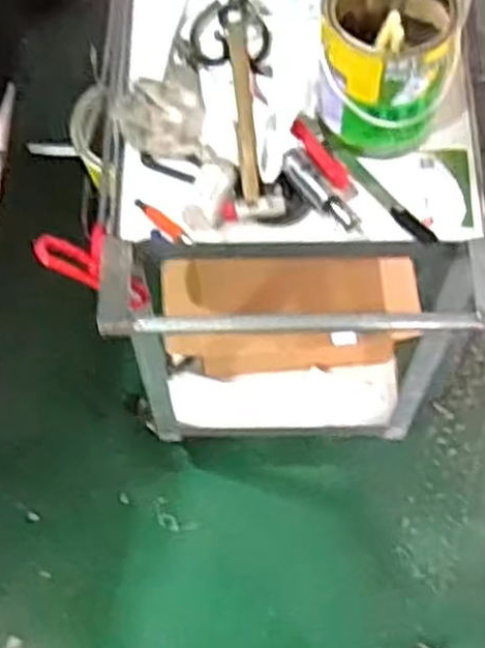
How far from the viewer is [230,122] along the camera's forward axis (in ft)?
3.433

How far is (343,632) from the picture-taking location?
1.369 meters

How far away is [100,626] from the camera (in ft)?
4.586

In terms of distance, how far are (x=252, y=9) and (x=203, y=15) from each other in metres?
0.070

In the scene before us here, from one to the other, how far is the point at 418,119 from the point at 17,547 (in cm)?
104.9

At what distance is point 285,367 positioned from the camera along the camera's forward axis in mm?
1509

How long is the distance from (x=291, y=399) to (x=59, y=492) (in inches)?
19.86

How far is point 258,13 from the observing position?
1.192 m

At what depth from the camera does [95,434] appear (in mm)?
1591

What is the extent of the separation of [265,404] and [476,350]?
0.482 meters

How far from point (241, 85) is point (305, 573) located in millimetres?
859

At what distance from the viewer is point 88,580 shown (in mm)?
1446

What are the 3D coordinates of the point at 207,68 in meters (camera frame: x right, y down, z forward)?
(-0.044, -0.310, 1.096)

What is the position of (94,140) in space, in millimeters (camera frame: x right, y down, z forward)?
(-199, -234, 1142)

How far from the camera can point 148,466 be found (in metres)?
1.561

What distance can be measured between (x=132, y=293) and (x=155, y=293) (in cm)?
58.6

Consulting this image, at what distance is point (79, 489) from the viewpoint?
1.542m

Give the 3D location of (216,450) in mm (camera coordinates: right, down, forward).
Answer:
(-54, 267, 1585)

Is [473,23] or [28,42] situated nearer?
[473,23]
